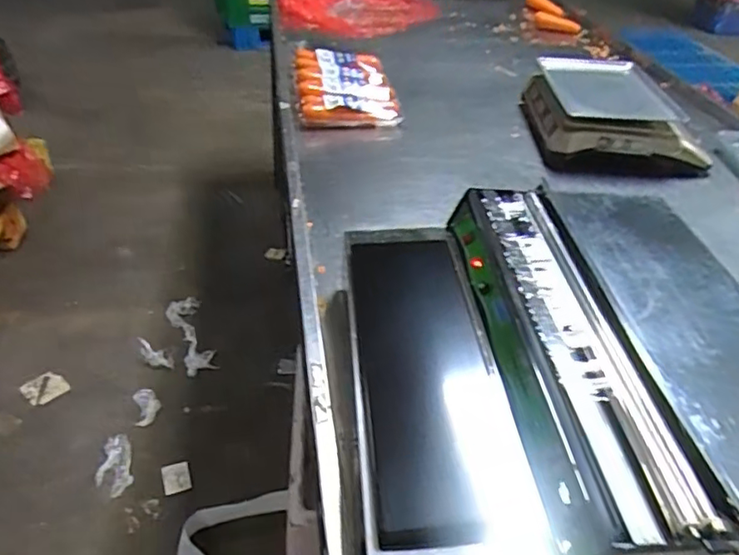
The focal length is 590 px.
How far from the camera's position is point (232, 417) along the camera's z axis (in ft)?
5.210

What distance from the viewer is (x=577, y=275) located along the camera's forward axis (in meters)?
0.652

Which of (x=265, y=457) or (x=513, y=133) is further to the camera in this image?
(x=265, y=457)

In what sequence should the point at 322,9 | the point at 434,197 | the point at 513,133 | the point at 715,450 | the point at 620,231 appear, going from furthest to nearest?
the point at 322,9 > the point at 513,133 > the point at 434,197 > the point at 620,231 > the point at 715,450

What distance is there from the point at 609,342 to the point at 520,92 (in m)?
1.094

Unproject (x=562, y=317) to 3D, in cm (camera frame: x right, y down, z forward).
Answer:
(19.3, 3.9, 58.5)

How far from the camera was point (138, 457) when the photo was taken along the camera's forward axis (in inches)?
60.45

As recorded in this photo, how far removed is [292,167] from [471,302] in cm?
46.8

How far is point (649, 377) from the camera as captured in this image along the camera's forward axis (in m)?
0.534

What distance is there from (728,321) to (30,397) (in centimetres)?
170.1

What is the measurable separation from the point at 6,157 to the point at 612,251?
2.035 metres

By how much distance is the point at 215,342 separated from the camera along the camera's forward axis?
72.27 inches

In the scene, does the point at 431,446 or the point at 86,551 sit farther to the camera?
the point at 86,551

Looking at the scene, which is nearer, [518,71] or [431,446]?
[431,446]

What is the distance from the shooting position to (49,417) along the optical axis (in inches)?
62.94

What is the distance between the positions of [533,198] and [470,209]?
0.267 ft

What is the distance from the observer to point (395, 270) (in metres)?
0.728

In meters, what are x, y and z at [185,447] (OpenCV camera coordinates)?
(-0.485, 0.448, 1.548)

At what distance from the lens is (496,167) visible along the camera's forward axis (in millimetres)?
1203

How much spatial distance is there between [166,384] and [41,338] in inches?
17.40

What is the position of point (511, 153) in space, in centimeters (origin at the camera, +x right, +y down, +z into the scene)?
(29.7, -25.9, 122.8)

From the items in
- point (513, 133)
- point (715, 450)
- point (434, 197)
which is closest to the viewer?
point (715, 450)

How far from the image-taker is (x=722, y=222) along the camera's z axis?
109.5 centimetres
